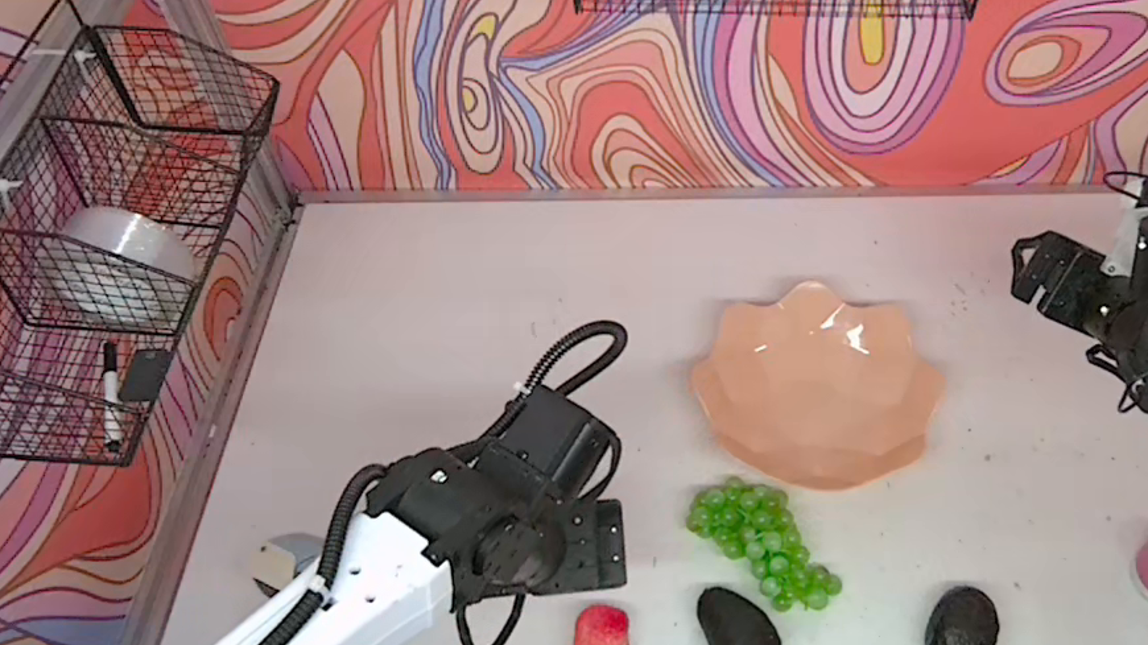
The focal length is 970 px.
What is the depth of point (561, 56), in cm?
112.5
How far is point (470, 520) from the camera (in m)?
0.541
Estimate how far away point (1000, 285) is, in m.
1.153
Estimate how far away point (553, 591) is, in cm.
71.6
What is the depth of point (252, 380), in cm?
105.3
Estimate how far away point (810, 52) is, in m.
1.130
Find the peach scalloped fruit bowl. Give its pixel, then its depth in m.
(822, 392), 1.033 m
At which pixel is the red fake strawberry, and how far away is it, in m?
(598, 644), 0.825 m
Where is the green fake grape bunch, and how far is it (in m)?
(756, 524), 0.900 m
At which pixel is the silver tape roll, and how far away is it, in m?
(128, 263), 0.710 m
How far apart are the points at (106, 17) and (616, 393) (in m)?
0.560
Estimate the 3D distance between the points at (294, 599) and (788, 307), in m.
0.664
